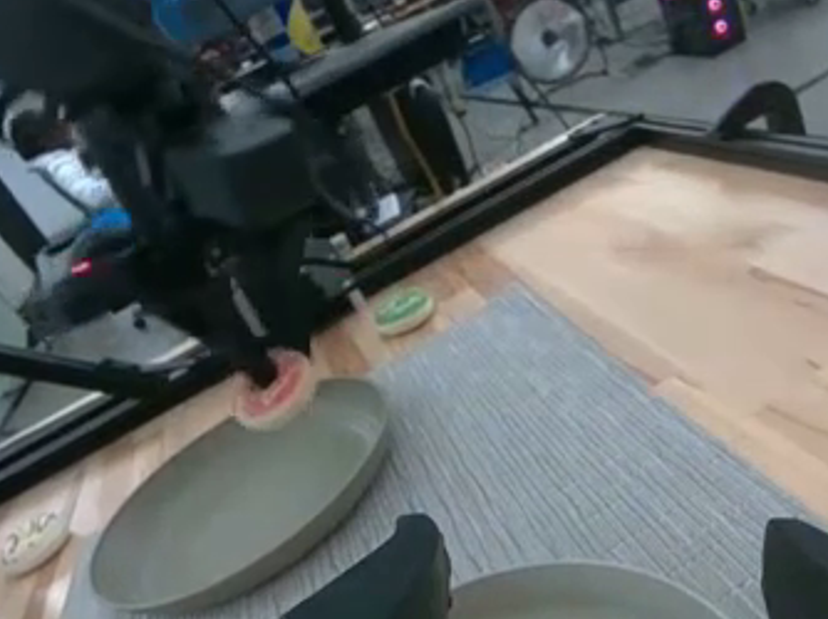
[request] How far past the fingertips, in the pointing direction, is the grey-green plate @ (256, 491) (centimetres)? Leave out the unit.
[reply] 34.7
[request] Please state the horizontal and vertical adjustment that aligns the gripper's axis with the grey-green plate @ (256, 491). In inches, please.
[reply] left: 7.1, down: 6.4
